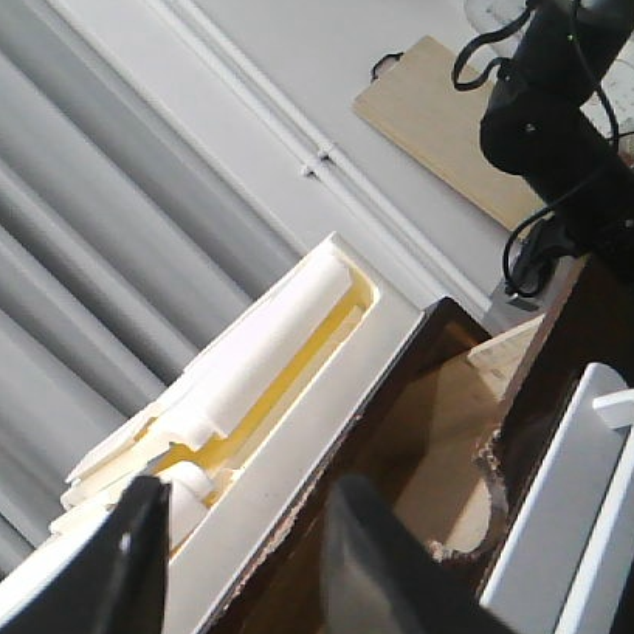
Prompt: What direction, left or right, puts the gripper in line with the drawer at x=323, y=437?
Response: For alignment with the drawer at x=323, y=437, the direction of travel is right.

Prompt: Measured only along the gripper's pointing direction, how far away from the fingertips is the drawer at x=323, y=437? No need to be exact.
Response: The drawer at x=323, y=437 lies ahead of the gripper tips, along the gripper axis, by 242 mm.

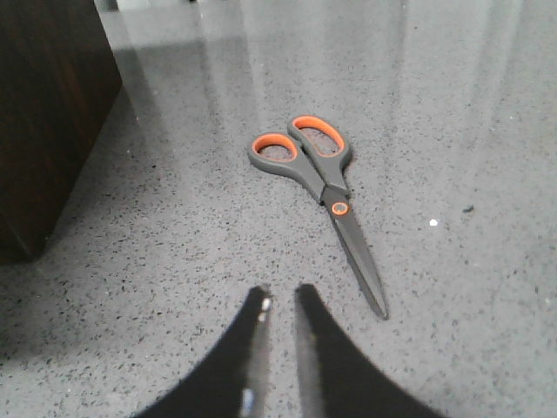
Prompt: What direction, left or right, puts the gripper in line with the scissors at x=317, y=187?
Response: For alignment with the scissors at x=317, y=187, the direction of travel is right.

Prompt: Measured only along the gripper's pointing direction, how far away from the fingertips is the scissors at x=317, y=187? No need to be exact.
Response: The scissors at x=317, y=187 lies ahead of the gripper tips, along the gripper axis, by 191 mm.

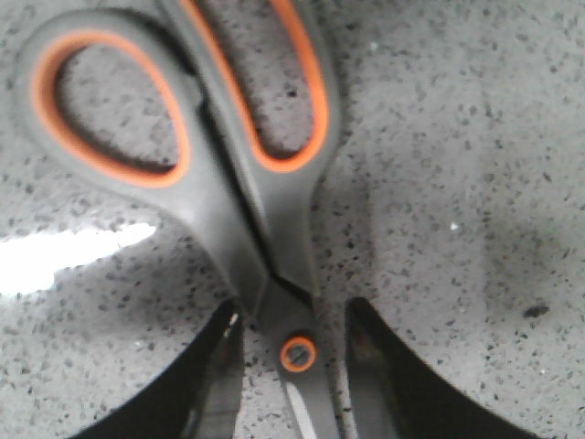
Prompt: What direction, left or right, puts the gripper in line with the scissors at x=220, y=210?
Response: For alignment with the scissors at x=220, y=210, the direction of travel is left.

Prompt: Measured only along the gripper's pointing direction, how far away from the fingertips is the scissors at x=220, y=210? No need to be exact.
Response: The scissors at x=220, y=210 lies ahead of the gripper tips, along the gripper axis, by 16 mm.

